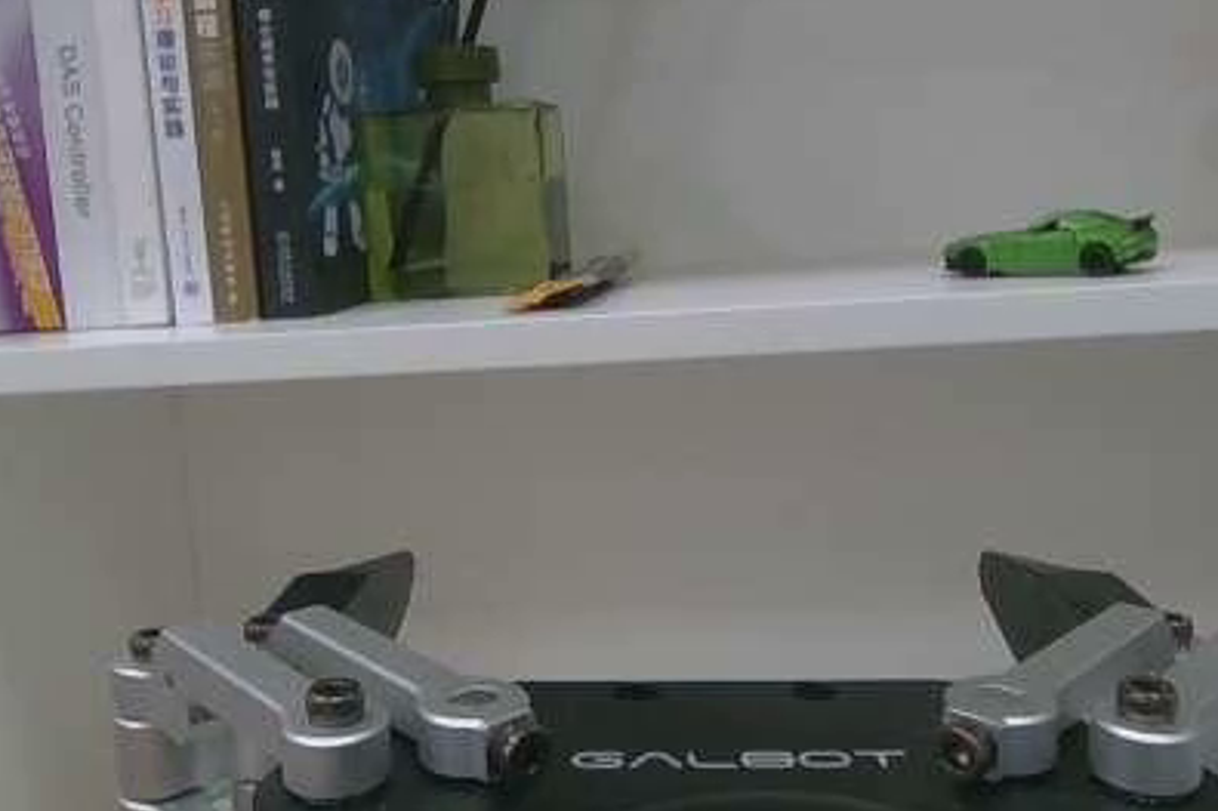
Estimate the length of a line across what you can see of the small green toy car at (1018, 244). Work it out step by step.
Actual size ~ 8.1 cm
Edges: (944, 247), (1157, 239)
Size in the image = sqrt((1157 - 944)**2 + (247 - 239)**2) = 213 px
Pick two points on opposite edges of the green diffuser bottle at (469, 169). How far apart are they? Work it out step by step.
Actual size ~ 9.3 cm
Edges: (365, 176), (562, 163)
Size in the image = sqrt((562 - 365)**2 + (176 - 163)**2) = 197 px
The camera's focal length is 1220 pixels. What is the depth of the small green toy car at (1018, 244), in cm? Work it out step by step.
Depth = focal length * actual size / size in the image = 1220 * 8.1 / 213 = 46.4 cm
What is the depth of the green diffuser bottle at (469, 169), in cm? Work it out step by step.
Depth = focal length * actual size / size in the image = 1220 * 9.3 / 197 = 57.6 cm
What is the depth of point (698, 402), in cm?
69.1
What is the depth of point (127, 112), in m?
0.515
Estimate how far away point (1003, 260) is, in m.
0.482
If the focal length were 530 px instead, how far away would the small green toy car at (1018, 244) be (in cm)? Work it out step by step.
Depth = focal length * actual size / size in the image = 530 * 8.1 / 213 = 20.2 cm
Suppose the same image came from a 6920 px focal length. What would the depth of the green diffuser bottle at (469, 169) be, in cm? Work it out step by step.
Depth = focal length * actual size / size in the image = 6920 * 9.3 / 197 = 326.7 cm
